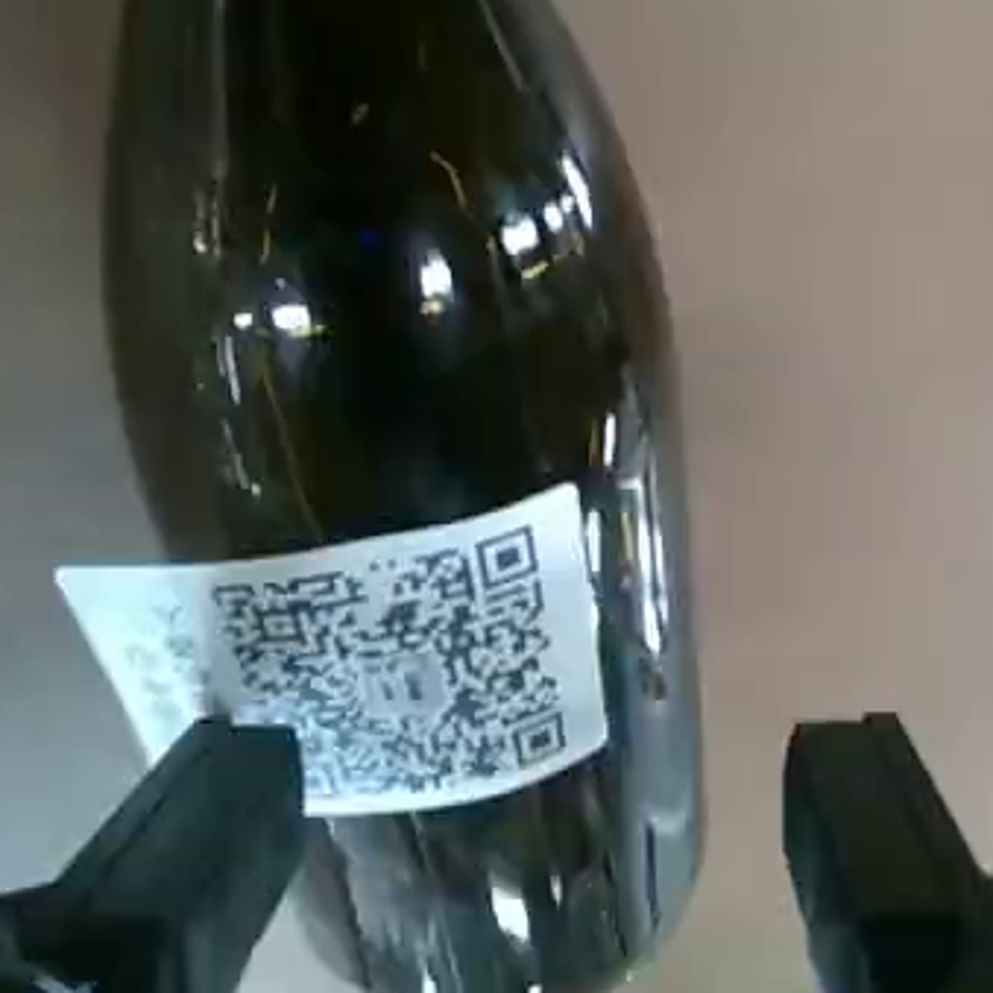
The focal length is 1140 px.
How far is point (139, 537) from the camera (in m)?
0.22
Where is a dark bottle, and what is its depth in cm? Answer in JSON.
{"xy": [385, 341], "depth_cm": 14.5}
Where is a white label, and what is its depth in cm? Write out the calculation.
Location: (358, 657)
Edge pixels: (125, 709), (596, 631)
Apparent span = sqrt((596 - 125)^2 + (709 - 631)^2) = 477 px
Actual span ≈ 6.9 cm
Distance = focal length * actual span / apparent span = 1140 * 6.9 / 477 = 16.5 cm
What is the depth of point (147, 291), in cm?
15.1
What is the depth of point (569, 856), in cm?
18.3
